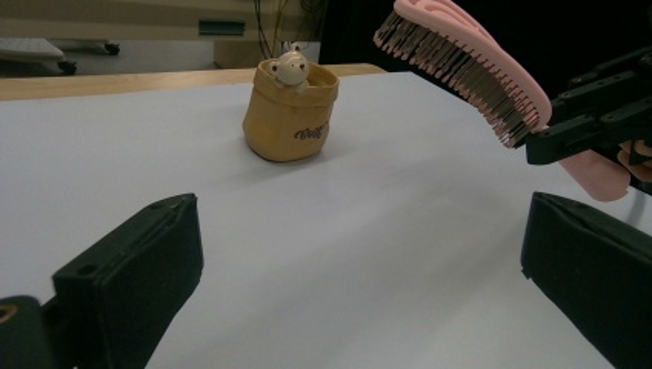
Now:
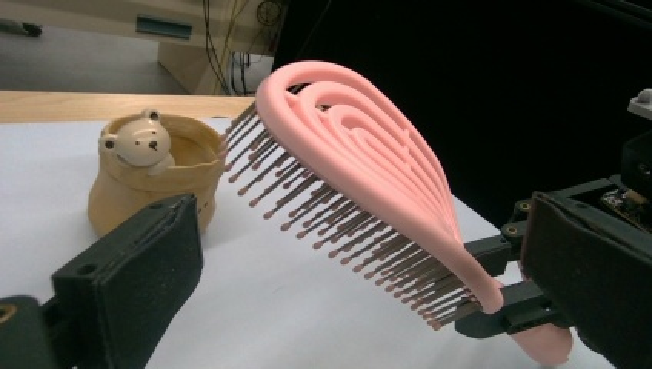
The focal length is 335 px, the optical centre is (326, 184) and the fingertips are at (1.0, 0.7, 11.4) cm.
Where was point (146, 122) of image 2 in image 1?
[294, 52]
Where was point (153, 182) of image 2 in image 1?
[297, 99]
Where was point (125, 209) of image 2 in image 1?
[274, 125]
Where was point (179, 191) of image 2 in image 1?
[311, 108]
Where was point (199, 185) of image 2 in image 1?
[324, 103]
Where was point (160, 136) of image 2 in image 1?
[304, 61]
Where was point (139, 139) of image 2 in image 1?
[293, 62]
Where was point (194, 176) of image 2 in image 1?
[322, 95]
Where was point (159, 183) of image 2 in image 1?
[301, 100]
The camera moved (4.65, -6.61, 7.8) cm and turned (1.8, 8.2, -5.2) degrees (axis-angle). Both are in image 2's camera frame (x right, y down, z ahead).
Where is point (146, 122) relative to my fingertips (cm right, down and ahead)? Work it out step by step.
Match in image 1: (294, 52)
Lens distortion: small
Without the rotation = (294, 52) rotated by (-1.8, -8.2, 5.2) degrees = (257, 57)
Parallax in x = 257 - 146 = 111 px
Pixels from centre = 257 - 326 = -69 px
Depth = (focal length * move right - pixels from centre * move ahead) / parallax = (335 * 4.65 - (-69) * 7.8) / 111 = (1557.75 - (-538.2)) / 111 = 2095.95 / 111 = 18.9 cm
Right of the camera = (x - centre x) * depth / focal length = (146 - 326) * 18.9 / 335 = -10.2 cm
Down from the camera = (y - centre y) * depth / focal length = (122 - 184) * 18.9 / 335 = -3.5 cm
Offset = (right, down, depth) - fingertips = (-10.2, -3.5, 18.9) - (1.0, 0.7, 11.4) = (-11.2, -4.2, 7.5) cm
Would the fingertips close on that exact spot? no
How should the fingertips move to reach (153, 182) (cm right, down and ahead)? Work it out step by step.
Match in image 1: (297, 99)
Lens distortion: small
Without the rotation = (297, 99) rotated by (-1.8, -8.2, 5.2) degrees = (256, 104)
Parallax in x = 256 - 153 = 103 px
Pixels from centre = 256 - 326 = -70 px
Depth = (focal length * move right - pixels from centre * move ahead) / parallax = (335 * 4.65 - (-70) * 7.8) / 103 = (1557.75 - (-546)) / 103 = 2103.75 / 103 = 20.4 cm
Right of the camera = (x - centre x) * depth / focal length = (153 - 326) * 20.4 / 335 = -10.5 cm
Down from the camera = (y - centre y) * depth / focal length = (182 - 184) * 20.4 / 335 = -0.1 cm
Offset = (right, down, depth) - fingertips = (-10.5, -0.1, 20.4) - (1.0, 0.7, 11.4) = (-11.5, -0.8, 9.0) cm
Would the fingertips close on that exact spot? no
